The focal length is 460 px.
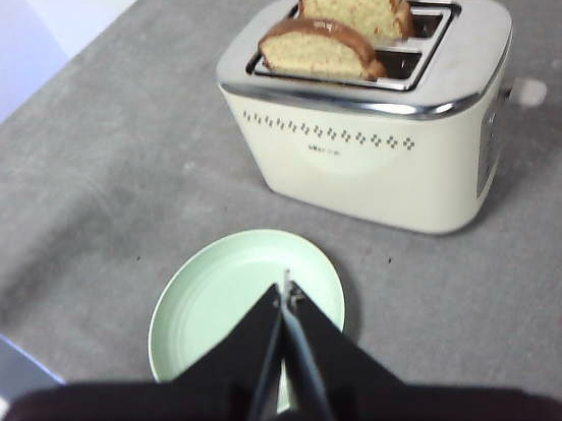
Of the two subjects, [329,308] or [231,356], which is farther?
[329,308]

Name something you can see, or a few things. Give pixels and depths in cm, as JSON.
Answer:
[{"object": "mint-green plate", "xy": [241, 294], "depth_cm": 48.8}]

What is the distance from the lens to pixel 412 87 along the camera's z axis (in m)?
0.35

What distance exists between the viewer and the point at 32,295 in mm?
576

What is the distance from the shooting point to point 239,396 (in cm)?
6.4

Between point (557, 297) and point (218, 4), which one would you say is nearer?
point (557, 297)

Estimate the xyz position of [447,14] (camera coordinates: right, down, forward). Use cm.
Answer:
(14.0, -16.5, 38.6)

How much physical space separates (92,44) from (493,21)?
83.3 centimetres

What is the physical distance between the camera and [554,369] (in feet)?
1.21

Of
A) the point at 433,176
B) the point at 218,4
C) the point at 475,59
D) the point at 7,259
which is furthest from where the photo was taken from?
the point at 218,4

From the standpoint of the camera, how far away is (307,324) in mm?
103

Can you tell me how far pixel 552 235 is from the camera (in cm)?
43.4

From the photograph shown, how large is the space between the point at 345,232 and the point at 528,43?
1.182 feet

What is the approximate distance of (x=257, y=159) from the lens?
50.7 cm

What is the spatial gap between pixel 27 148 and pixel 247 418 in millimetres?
835

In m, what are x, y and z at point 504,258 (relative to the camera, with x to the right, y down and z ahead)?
(0.211, 0.046, 0.434)

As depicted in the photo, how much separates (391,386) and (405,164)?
340 mm

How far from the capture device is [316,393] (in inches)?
3.27
